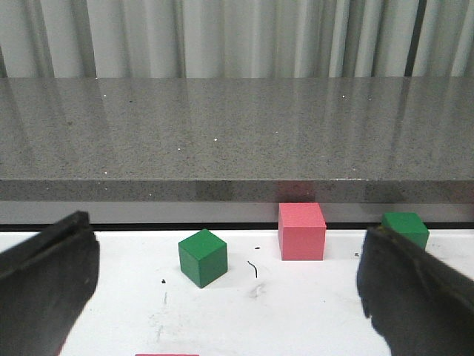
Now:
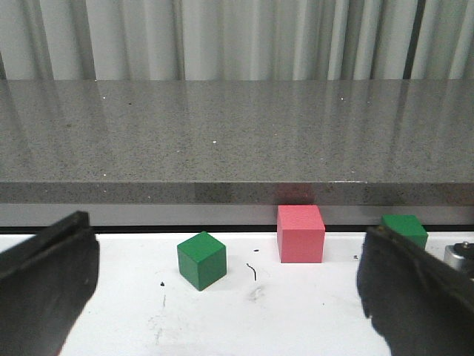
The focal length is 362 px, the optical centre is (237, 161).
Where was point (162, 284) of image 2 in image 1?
[163, 281]
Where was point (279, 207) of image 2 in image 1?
[280, 204]
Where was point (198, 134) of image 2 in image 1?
[199, 132]
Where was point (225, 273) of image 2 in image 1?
[226, 270]
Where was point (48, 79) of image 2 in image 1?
[49, 77]
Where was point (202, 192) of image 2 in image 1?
[203, 190]
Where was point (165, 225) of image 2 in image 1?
[166, 223]
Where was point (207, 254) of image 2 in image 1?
[208, 252]
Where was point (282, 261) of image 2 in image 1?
[283, 258]
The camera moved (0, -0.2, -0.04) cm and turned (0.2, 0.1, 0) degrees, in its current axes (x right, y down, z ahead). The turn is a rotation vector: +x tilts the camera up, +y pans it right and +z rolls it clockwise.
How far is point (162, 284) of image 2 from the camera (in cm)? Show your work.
Same point in image 1: (163, 281)
Lens distortion: small
Without the rotation = (163, 281) rotated by (-0.2, -0.1, 0) degrees = (162, 282)
Disparity in y = 282 - 284 = -2 px, too small to triangulate
Depth by eye ≈ 49.0 cm
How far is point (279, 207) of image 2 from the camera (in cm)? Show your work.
Same point in image 1: (280, 204)
Lens distortion: small
Without the rotation = (280, 204) rotated by (-0.2, -0.1, 0) degrees = (279, 205)
Disparity in y = 205 - 207 = -2 px, too small to triangulate
Depth by eye ≈ 54.5 cm
